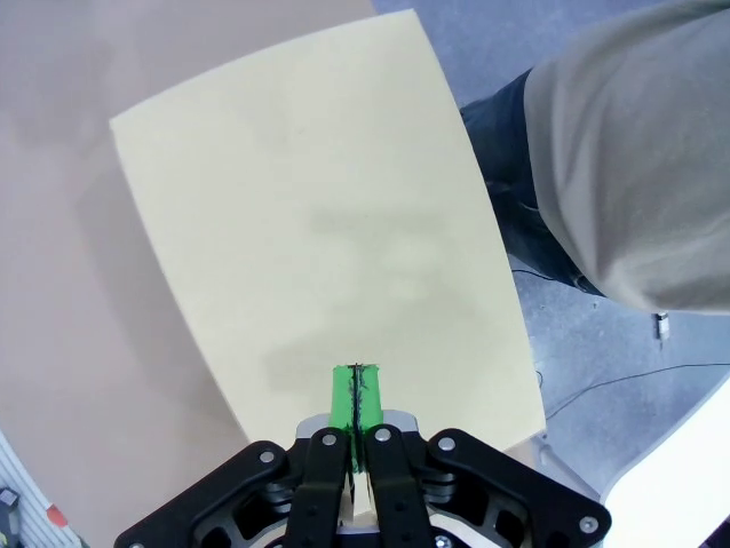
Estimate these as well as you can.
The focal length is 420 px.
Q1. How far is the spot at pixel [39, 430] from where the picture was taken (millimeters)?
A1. About 386 millimeters.

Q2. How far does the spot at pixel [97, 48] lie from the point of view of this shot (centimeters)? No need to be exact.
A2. About 35 centimeters.

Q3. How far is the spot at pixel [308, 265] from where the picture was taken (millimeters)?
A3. About 236 millimeters.

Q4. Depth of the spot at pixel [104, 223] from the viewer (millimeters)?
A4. About 367 millimeters.

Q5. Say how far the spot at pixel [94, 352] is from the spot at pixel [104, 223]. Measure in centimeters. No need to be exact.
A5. About 14 centimeters.

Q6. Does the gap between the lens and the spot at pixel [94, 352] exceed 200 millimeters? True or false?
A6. True.

